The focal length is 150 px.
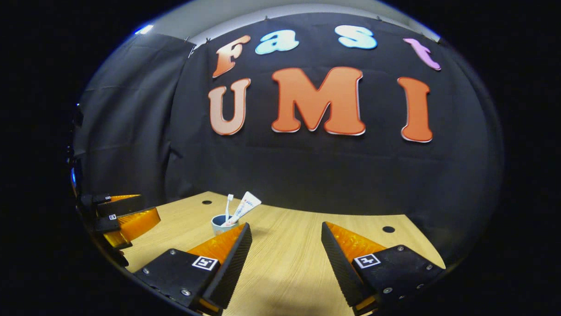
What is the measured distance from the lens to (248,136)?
56.9cm

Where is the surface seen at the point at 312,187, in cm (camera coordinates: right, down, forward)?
(11.6, 12.2, 51.7)

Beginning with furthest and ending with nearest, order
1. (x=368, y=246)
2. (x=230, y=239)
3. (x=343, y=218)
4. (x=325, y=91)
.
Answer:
1. (x=343, y=218)
2. (x=325, y=91)
3. (x=230, y=239)
4. (x=368, y=246)

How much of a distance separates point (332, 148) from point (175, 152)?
2.883 ft

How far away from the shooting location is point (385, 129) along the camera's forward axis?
1.241 ft

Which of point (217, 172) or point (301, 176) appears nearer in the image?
point (301, 176)

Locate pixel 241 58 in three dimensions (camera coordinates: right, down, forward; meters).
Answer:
(-0.178, -0.515, 0.514)

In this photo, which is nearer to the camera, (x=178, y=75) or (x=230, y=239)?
(x=230, y=239)

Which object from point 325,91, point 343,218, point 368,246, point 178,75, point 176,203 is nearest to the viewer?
point 368,246

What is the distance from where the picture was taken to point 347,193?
47.0 cm

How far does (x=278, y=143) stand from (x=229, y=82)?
1.282 ft

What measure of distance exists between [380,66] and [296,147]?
48.0 centimetres

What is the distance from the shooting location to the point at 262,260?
0.29m

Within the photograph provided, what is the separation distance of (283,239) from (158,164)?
873 mm

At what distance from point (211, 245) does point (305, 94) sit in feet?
1.66

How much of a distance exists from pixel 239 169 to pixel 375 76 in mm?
685

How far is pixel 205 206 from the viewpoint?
1.935 feet

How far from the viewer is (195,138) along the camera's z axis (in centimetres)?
71.7

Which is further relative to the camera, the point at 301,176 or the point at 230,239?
the point at 301,176

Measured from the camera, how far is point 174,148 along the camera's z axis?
2.439ft

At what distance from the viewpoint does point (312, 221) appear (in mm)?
492

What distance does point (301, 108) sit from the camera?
0.47m

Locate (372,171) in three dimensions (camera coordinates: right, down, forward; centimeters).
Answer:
(30.4, 4.8, 42.2)
